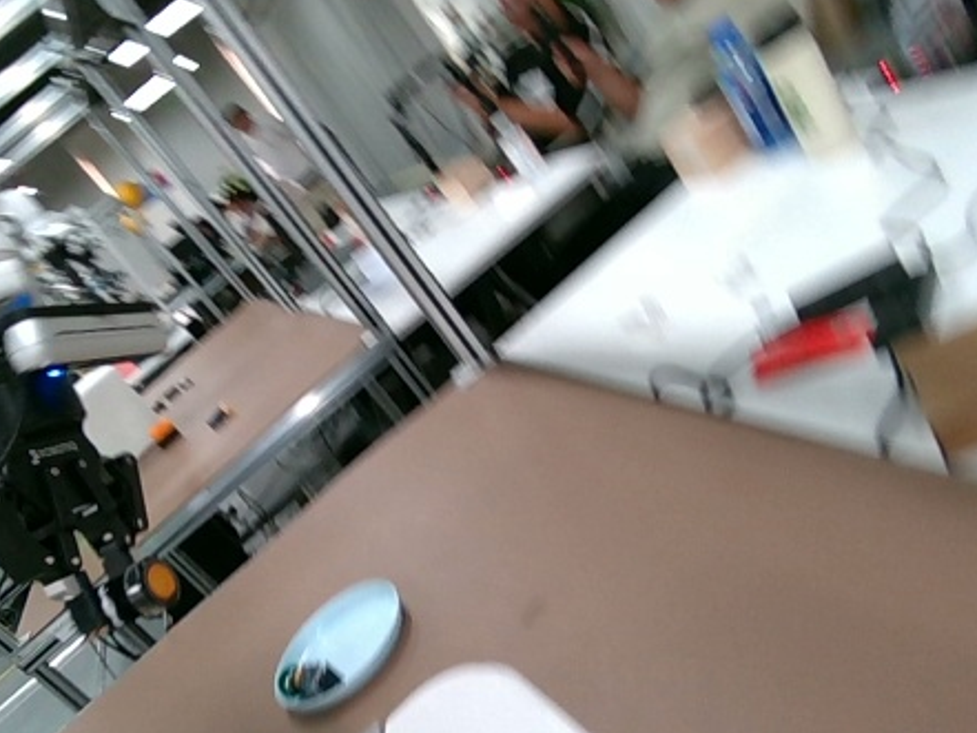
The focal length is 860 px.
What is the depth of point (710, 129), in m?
1.38
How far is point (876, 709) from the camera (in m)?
0.53
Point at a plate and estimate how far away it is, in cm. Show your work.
Position in the image: (333, 656)
Edge pixels: (283, 706), (397, 592)
Apparent size = √((397 − 283)² + (706 − 592)²) = 161 px
Physical size ≈ 18.1 cm
Depth = focal length × physical size / apparent size = 860 × 18.1 / 161 = 96.7 cm
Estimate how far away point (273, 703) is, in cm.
101.5
